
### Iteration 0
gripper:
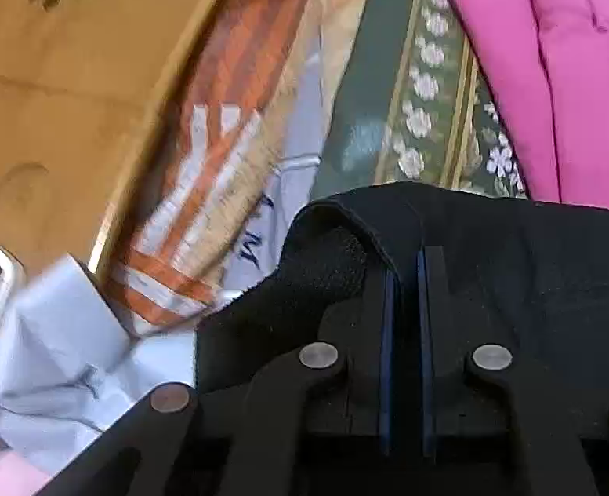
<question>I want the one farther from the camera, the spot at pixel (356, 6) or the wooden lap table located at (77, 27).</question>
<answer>wooden lap table located at (77, 27)</answer>
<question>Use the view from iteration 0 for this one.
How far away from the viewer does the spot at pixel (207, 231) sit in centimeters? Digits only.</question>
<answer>28.7</answer>
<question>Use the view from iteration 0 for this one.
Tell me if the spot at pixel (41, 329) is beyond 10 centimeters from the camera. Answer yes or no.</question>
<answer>Yes</answer>

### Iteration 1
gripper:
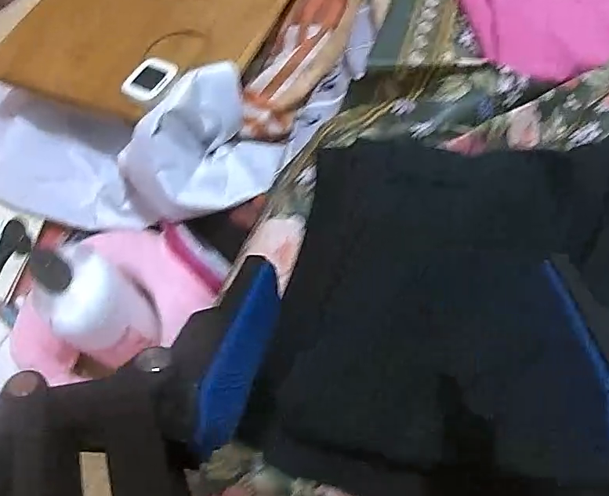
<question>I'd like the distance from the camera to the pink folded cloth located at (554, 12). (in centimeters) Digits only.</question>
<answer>37.8</answer>
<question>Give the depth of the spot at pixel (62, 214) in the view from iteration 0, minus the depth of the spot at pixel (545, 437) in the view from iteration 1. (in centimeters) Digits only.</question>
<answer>9.5</answer>

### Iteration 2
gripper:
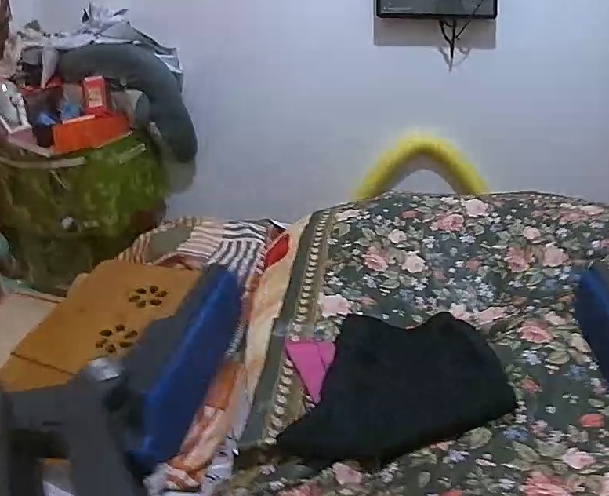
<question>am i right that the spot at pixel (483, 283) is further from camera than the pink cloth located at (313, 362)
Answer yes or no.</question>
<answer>Yes</answer>
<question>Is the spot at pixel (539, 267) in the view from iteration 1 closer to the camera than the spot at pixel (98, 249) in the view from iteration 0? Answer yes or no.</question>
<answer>Yes</answer>
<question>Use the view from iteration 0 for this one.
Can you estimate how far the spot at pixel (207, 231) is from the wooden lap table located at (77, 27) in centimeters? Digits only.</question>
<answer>17.9</answer>
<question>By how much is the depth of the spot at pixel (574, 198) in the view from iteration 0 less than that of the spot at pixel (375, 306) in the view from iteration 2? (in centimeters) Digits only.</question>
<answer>60.2</answer>
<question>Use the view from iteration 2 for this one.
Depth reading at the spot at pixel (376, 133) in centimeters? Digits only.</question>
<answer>164.8</answer>
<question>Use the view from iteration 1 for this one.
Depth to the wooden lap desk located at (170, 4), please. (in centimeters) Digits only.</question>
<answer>45.7</answer>
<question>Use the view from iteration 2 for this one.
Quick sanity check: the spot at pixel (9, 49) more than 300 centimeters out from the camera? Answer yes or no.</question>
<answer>No</answer>
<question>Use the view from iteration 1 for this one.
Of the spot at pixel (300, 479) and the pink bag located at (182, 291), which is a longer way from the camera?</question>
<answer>pink bag located at (182, 291)</answer>
